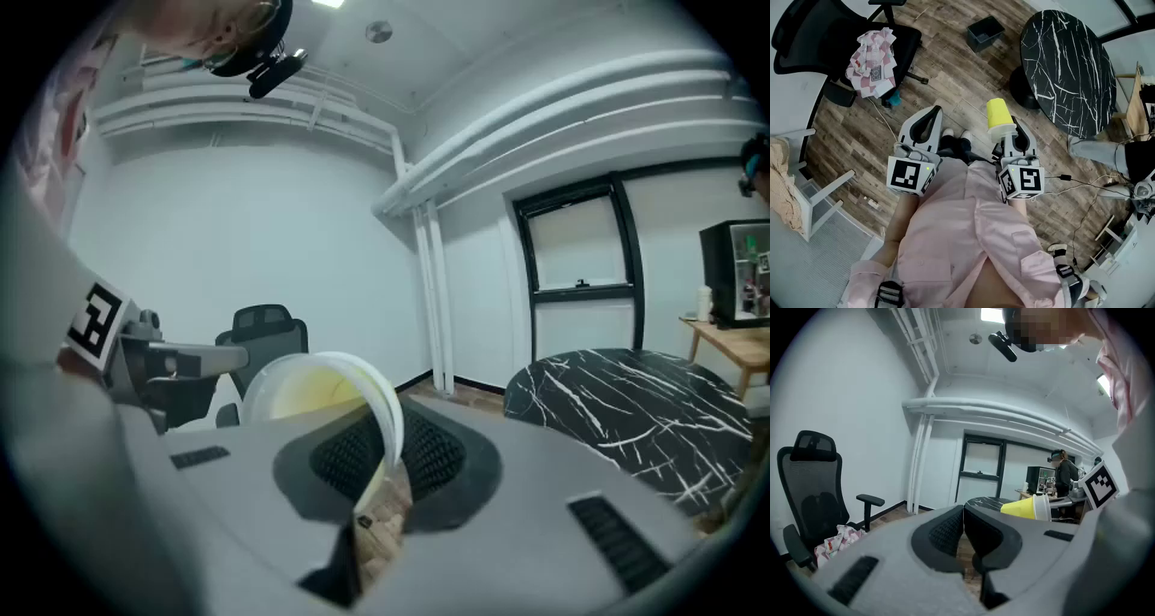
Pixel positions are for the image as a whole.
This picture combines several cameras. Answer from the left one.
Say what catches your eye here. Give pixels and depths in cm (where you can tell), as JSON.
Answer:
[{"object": "marble table", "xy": [639, 396]}, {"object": "yellow paper cup", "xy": [317, 386], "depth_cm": 10.8}]

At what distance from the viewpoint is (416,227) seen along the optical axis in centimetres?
179.2

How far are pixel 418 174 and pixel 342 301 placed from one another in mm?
1252

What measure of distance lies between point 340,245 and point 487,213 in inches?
53.52

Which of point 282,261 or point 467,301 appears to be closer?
point 282,261

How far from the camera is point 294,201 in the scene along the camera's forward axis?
1.37 m

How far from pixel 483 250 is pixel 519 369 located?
42.76 inches

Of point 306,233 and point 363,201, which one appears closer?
point 306,233

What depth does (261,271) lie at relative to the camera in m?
1.23

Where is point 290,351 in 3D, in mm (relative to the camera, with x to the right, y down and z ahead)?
(-590, 250, 992)

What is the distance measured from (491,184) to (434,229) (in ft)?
2.12

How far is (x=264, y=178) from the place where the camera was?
3.944 feet

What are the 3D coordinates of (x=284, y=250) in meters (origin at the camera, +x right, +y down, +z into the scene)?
(-0.864, -0.486, 1.336)

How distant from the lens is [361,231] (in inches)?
68.98

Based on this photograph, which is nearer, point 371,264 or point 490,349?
point 490,349

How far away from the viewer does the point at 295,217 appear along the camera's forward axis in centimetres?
138.1

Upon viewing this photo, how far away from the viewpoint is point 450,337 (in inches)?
66.20

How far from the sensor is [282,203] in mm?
1310
